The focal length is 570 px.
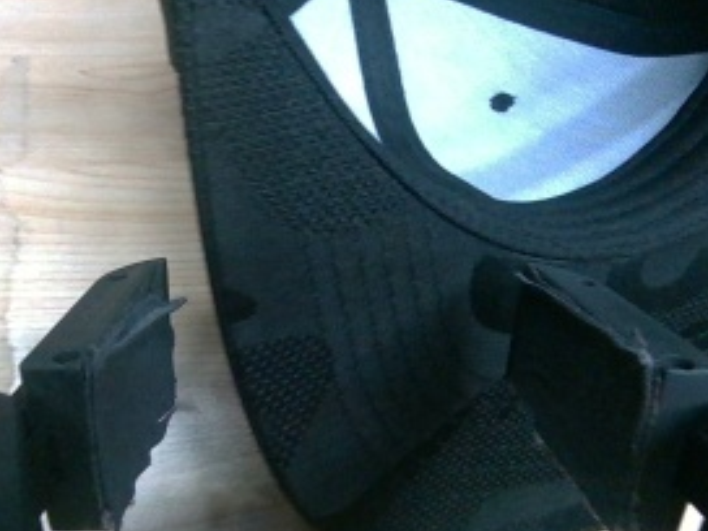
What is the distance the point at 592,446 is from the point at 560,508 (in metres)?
0.039

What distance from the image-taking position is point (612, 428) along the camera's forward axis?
7.6cm

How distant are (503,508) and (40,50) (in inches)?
8.26

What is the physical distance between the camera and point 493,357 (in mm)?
105

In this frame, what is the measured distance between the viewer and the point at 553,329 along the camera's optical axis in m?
0.089

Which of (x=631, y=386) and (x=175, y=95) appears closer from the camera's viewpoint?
(x=631, y=386)

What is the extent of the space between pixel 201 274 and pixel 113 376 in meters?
0.089

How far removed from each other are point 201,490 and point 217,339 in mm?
39

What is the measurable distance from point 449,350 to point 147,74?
0.160m

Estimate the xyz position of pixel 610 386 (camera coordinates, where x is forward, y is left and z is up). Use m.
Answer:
(0.077, -0.033, -0.016)

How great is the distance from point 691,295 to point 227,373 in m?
0.111

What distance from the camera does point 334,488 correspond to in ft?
0.324

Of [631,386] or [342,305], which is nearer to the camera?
[631,386]

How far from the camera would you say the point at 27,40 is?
7.86 inches

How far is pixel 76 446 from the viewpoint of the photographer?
6.5 cm

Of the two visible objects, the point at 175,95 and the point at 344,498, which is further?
the point at 175,95

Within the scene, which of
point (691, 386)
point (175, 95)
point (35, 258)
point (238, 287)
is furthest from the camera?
point (175, 95)

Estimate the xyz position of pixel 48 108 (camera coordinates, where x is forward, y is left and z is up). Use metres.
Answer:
(0.182, 0.103, 0.053)

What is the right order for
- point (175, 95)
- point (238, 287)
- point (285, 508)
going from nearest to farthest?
point (238, 287) → point (285, 508) → point (175, 95)

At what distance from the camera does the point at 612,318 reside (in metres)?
0.082

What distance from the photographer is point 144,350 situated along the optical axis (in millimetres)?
79

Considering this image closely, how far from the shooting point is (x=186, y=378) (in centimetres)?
13.8

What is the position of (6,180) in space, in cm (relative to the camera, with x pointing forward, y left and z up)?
(16.1, 10.5, 2.6)
